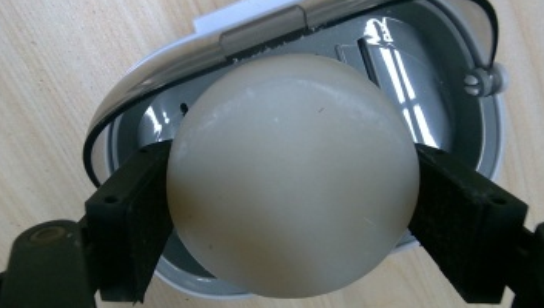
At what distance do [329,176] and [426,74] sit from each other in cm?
7.8

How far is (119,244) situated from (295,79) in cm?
4.9

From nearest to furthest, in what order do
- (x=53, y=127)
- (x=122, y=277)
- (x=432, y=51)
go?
(x=122, y=277), (x=432, y=51), (x=53, y=127)

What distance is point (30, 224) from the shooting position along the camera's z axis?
0.160m

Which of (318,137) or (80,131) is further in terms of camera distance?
(80,131)

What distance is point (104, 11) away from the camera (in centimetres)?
13.2

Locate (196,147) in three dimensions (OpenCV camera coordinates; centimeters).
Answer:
(-1.7, -0.2, 7.6)

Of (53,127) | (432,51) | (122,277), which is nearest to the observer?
(122,277)

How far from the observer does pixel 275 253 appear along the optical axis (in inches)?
3.30

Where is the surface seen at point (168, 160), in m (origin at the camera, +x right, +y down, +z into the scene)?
(-0.026, 0.002, 0.083)

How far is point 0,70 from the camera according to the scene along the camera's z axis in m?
0.136

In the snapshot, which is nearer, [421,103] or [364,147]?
[364,147]

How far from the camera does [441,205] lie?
8.0 cm

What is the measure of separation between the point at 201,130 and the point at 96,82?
0.303ft

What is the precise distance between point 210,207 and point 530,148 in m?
0.165

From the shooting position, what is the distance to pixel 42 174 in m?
0.152

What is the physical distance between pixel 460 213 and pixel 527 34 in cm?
12.1

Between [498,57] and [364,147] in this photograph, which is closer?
[364,147]

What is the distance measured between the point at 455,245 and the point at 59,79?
0.510ft

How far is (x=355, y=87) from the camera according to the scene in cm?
7.5

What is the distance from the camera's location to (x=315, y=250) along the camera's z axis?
3.29 inches

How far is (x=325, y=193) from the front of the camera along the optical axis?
0.259 feet

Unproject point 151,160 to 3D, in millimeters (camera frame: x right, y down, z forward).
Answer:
(-30, 2, 83)
